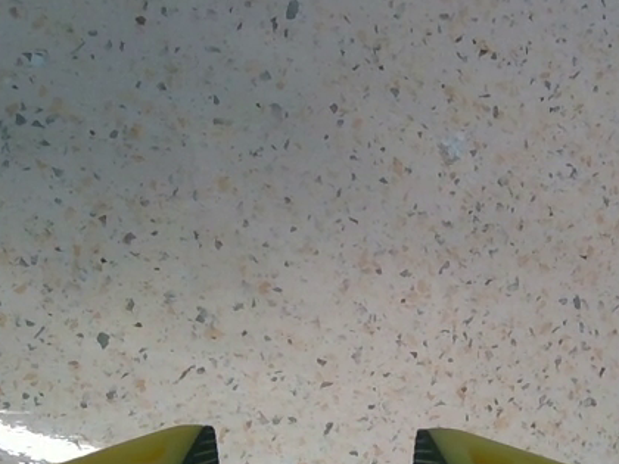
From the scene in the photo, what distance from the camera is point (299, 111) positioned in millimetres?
165

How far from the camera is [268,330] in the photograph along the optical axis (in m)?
0.17

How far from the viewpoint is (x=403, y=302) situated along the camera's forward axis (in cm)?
18.0

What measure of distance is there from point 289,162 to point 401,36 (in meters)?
0.05

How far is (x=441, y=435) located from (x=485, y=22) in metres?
0.14

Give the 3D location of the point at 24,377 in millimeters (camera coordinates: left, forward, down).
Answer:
(76, 152, 39)

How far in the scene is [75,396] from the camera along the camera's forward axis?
0.511ft

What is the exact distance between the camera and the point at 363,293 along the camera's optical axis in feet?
0.58

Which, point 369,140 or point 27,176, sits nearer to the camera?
point 27,176

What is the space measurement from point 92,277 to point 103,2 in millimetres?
72

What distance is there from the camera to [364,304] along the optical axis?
0.580ft

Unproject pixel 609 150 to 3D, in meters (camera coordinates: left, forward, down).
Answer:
(-0.103, 0.197, -0.028)

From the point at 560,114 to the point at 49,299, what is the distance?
6.57 inches

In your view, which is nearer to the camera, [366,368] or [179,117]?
[179,117]

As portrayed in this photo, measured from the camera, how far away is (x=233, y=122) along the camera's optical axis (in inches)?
6.31

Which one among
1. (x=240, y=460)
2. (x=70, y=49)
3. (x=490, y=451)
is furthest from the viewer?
(x=240, y=460)

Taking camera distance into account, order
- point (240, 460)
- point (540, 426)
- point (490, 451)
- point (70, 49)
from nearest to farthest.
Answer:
point (490, 451) < point (70, 49) < point (240, 460) < point (540, 426)

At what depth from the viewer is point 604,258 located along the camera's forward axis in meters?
0.20

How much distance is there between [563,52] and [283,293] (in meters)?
0.12

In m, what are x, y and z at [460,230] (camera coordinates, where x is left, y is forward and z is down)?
(-0.048, 0.184, 0.000)

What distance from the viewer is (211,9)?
0.511ft

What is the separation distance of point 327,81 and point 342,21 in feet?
0.06

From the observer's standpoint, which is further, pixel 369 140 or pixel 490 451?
pixel 369 140
